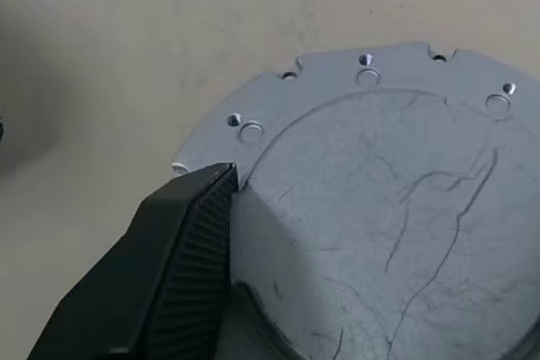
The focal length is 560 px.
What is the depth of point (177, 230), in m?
0.072
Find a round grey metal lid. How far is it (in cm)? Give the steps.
Location: (403, 241)
Endpoints: (269, 74), (539, 343)
Apparent size = sqrt((539 - 269)**2 + (343 - 74)**2) = 381 px
Real size ~ 6.8 cm
Distance = focal length * real size / apparent size = 560 * 6.8 / 381 = 10.0 cm
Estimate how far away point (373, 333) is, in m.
0.086
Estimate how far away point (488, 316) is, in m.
0.086
